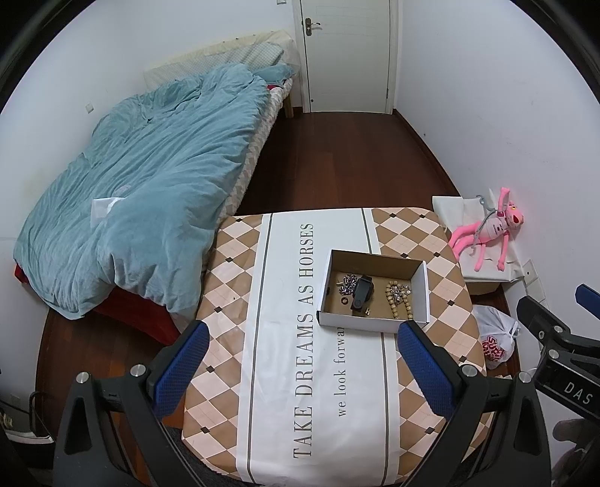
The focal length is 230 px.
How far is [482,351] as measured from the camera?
12.43 inches

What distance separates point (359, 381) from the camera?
33.0 cm

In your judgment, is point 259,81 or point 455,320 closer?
point 455,320

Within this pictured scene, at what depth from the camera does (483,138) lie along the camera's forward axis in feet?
2.43

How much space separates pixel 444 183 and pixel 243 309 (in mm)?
1449

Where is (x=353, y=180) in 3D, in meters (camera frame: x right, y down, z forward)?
(0.316, -0.454, 1.328)

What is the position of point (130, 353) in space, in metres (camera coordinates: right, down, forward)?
(-0.807, 0.466, 0.790)

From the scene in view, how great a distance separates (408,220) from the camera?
521 mm

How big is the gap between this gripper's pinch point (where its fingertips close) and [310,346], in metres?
0.27

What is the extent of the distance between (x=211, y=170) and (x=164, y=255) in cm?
26.8

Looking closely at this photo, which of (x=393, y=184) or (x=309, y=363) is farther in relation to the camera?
(x=393, y=184)

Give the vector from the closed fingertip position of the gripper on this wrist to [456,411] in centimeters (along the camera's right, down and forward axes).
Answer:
(4.9, 1.4, -8.3)

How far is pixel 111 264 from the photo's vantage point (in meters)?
0.33

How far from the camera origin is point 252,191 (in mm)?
1323

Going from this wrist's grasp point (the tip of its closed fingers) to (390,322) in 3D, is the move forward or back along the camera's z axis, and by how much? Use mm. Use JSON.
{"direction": "forward", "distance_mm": 197}

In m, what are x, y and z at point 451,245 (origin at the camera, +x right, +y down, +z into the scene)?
(0.561, -0.035, 0.731)

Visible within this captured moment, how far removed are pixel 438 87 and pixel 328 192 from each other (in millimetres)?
1089

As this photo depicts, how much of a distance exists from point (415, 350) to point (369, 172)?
4.756 feet

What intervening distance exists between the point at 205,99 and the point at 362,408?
1.58 meters

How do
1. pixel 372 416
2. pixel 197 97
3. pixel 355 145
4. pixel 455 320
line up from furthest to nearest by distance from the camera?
pixel 355 145 > pixel 197 97 > pixel 455 320 > pixel 372 416

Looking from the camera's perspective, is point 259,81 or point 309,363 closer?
point 309,363

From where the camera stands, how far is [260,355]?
37.0 centimetres

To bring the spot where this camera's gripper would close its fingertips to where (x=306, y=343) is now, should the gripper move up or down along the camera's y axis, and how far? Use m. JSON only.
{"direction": "down", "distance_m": 0.118}

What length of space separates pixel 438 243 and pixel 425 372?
48.5 cm

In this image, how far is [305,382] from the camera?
0.34m

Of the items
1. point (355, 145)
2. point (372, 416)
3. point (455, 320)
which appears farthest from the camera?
point (355, 145)

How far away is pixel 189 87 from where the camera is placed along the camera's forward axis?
3.983 feet
